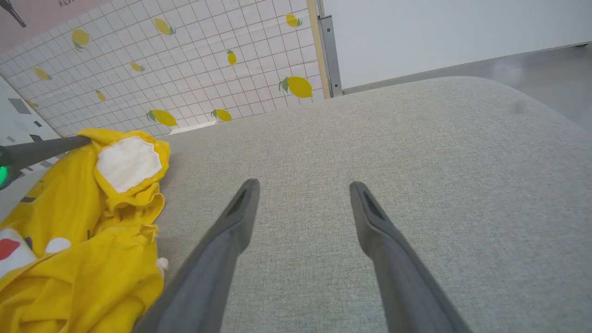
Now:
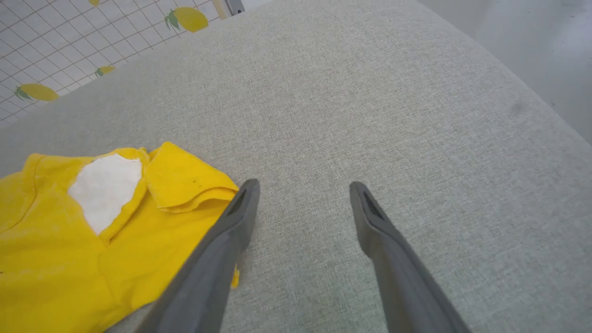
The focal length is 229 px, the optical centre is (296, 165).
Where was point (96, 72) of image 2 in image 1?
[212, 112]
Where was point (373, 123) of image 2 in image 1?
[540, 214]
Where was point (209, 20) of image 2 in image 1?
[313, 89]
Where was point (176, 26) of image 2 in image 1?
[286, 89]
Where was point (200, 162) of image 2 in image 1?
hidden
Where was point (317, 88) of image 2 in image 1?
[470, 169]
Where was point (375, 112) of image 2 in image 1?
[539, 203]
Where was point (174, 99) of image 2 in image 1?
[324, 152]
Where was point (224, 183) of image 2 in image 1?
hidden
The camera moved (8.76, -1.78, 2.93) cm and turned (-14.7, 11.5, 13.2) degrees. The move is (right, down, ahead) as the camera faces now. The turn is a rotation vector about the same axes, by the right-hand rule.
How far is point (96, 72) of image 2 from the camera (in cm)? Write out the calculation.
In image 1: (212, 112)
Lens distortion: too large to triangulate
Estimated depth: about 72.8 cm
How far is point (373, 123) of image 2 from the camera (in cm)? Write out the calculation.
In image 1: (540, 214)
Lens distortion: too large to triangulate
Estimated depth: about 16.4 cm
